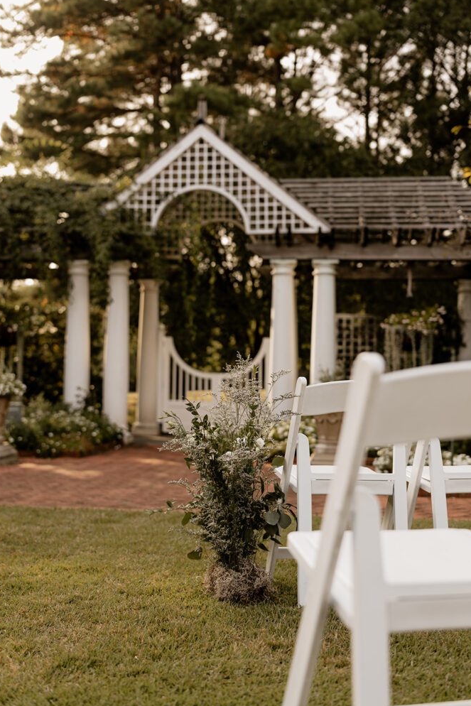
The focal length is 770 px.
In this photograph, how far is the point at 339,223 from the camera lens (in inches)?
420

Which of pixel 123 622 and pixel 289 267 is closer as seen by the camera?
pixel 123 622

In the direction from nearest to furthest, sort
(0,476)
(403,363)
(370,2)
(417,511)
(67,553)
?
(67,553)
(417,511)
(0,476)
(403,363)
(370,2)

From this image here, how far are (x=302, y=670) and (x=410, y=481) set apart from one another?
2239mm

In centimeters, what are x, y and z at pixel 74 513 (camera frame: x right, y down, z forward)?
(-129, 129, 616)

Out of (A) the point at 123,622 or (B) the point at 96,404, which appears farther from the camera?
(B) the point at 96,404

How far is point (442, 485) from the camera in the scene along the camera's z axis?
3.30 meters

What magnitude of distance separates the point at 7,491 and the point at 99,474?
155 centimetres

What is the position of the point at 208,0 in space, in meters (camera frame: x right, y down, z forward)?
(-0.64, -8.41, 18.36)

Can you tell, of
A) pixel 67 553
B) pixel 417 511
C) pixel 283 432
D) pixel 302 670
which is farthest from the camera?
pixel 283 432

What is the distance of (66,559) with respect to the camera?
15.0 feet

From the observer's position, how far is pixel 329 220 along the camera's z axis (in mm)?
10722

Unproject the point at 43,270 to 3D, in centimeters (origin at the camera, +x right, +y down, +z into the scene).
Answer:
(-281, -121, 1126)

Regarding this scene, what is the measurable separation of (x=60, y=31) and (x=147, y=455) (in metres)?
12.1

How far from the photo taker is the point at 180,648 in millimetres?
3114

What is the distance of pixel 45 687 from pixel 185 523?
1.25 metres

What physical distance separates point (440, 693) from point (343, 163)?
55.3ft

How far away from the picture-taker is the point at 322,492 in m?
3.86

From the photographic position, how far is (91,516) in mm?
6004

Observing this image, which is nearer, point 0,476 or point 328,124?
point 0,476

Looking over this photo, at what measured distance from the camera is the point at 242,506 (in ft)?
12.4

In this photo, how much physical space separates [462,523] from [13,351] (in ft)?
38.3

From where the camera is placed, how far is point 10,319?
1549 centimetres
